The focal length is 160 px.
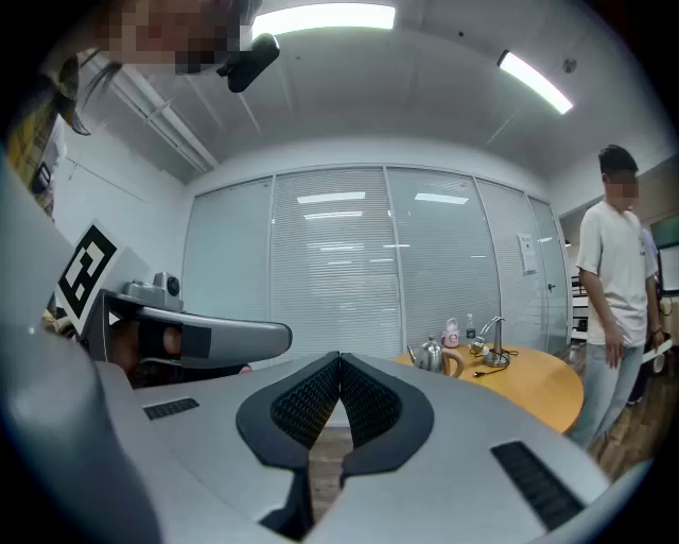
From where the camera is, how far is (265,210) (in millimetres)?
1335

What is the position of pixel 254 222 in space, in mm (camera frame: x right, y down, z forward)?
(-799, -465, 1322)

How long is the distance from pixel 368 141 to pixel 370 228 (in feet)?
3.460

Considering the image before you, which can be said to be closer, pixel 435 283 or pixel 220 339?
pixel 220 339

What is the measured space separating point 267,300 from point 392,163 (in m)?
1.703

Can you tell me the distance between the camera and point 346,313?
1204 mm

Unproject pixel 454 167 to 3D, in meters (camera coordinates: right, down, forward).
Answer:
(1.260, -1.187, 1.378)

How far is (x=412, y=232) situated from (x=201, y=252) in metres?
2.022

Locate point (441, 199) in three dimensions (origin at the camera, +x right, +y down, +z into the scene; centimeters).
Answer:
(96.9, -72.0, 132.5)

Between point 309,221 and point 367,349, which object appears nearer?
point 367,349

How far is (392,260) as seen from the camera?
4.115ft

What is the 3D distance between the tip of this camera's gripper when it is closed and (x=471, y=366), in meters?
0.963

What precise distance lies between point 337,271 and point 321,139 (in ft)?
4.805

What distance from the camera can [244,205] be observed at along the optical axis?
135.3 cm

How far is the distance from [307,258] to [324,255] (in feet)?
0.457

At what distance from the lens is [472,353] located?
77.1 centimetres

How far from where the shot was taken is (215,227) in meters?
1.334

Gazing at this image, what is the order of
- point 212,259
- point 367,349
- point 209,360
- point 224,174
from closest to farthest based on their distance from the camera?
point 209,360 < point 367,349 < point 212,259 < point 224,174

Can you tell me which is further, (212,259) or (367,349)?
(212,259)

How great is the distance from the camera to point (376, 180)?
1356 mm

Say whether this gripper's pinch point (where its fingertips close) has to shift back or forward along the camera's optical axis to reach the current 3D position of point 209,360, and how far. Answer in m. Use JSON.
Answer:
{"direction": "back", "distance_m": 0.031}

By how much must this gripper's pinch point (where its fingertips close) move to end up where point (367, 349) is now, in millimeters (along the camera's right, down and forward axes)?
(207, 530, 1060)

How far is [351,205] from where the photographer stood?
4.332 ft

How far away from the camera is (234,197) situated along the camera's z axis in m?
1.374

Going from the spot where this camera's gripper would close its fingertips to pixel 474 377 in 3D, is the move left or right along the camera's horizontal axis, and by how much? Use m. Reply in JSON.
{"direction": "right", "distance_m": 0.604}

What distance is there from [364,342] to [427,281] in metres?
0.708

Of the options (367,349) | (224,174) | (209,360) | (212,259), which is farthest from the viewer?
(224,174)
